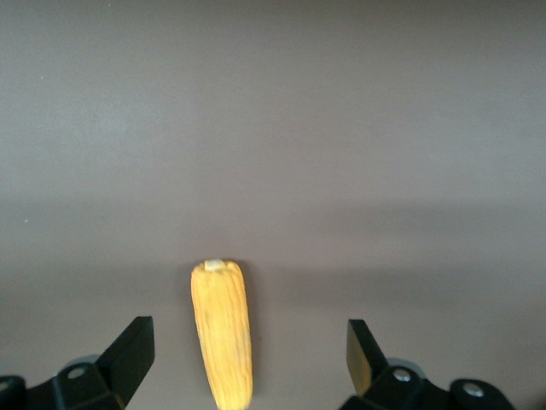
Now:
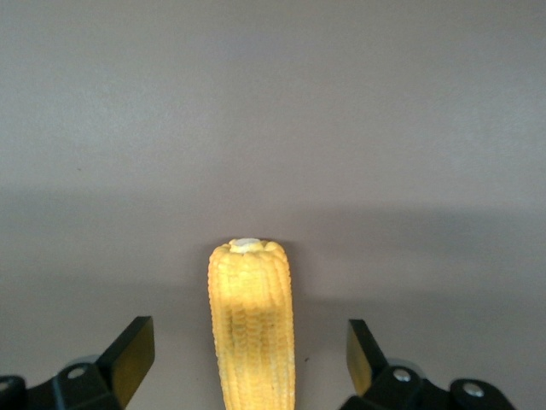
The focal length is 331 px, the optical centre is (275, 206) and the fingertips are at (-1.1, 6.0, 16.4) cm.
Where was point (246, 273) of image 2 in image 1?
[214, 285]
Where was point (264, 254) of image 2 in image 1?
[226, 272]
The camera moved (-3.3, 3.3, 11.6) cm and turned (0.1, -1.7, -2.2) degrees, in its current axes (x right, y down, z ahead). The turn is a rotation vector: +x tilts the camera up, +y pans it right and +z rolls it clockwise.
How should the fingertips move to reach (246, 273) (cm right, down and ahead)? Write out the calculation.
In image 1: (214, 285)
Lens distortion: small
Without the rotation = (214, 285) rotated by (-0.1, 1.7, 2.2) degrees = (221, 283)
Shift in x = 221 - 246 = -25 px
Pixels from centre = 221 - 275 = -54 px
Depth = (focal length * move right - pixels from centre * move ahead) / shift = (331 * (-3.3) - (-54) * 11.6) / (-25) = (-1092.3 - (-626.4)) / (-25) = -465.9 / (-25) = 18.6 cm
Right of the camera = (x - centre x) * depth / focal length = (246 - 275) * 18.6 / 331 = -1.6 cm
Down from the camera = (y - centre y) * depth / focal length = (273 - 206) * 18.6 / 331 = 3.8 cm
Offset = (right, down, depth) - fingertips = (-1.6, 3.8, 18.6) - (-1.1, 6.0, 16.4) = (-0.5, -2.2, 2.2) cm
Is that point where the fingertips would close? no
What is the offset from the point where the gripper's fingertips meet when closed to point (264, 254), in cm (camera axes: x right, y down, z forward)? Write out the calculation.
In image 1: (226, 272)
Lens distortion: small
Without the rotation = (226, 272) rotated by (-0.1, 1.7, 2.2) degrees = (233, 271)
Shift in x = 233 - 264 = -31 px
Pixels from centre = 233 - 275 = -42 px
Depth = (focal length * move right - pixels from centre * move ahead) / shift = (331 * (-3.3) - (-42) * 11.6) / (-31) = (-1092.3 - (-487.2)) / (-31) = -605.1 / (-31) = 19.5 cm
Right of the camera = (x - centre x) * depth / focal length = (264 - 275) * 19.5 / 331 = -0.6 cm
Down from the camera = (y - centre y) * depth / focal length = (254 - 206) * 19.5 / 331 = 2.8 cm
Offset = (right, down, depth) - fingertips = (-0.6, 2.8, 19.5) - (-1.1, 6.0, 16.4) = (0.5, -3.2, 3.1) cm
Is that point where the fingertips would close? no
